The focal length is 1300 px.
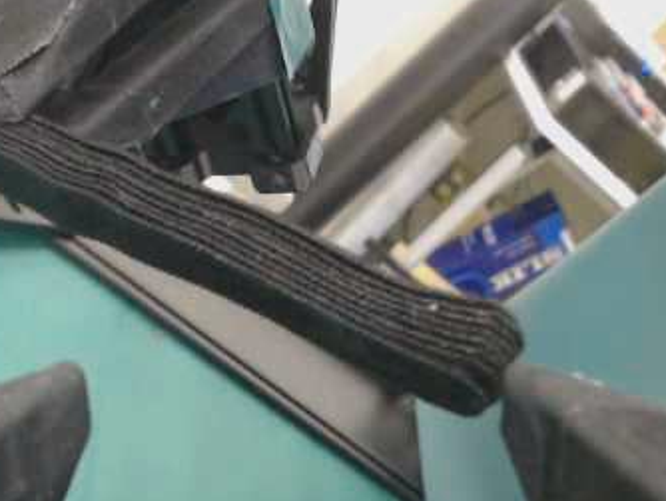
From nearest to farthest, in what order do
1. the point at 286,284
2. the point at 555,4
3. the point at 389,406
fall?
the point at 286,284 → the point at 389,406 → the point at 555,4

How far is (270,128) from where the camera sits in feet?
1.13

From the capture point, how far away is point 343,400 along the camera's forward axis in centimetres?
79.1

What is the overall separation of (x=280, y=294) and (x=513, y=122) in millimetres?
2247

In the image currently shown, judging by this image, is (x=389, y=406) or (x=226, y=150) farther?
(x=389, y=406)

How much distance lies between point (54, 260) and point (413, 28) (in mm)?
1647

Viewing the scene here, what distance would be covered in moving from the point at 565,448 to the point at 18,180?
0.405 ft

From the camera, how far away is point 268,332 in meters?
0.78

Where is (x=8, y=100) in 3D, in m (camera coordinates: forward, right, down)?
(0.233, -0.058, -0.027)

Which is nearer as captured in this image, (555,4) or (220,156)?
(220,156)

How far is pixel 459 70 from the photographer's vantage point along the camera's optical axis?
2.23m

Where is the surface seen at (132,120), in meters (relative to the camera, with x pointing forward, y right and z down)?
(0.270, -0.041, -0.027)

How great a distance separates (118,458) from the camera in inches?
23.17

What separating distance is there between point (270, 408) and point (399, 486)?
0.10 m

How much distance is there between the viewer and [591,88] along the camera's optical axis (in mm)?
2241

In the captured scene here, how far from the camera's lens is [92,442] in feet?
1.91

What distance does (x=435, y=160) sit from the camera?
240.1 centimetres

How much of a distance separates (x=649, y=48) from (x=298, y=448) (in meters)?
2.43

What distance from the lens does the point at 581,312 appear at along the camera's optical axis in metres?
0.79

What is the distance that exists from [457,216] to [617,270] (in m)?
1.48

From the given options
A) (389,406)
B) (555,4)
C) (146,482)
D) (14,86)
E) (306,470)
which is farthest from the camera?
(555,4)

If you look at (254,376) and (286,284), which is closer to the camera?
(286,284)

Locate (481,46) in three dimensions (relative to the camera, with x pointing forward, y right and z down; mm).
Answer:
(2208, 249, -340)
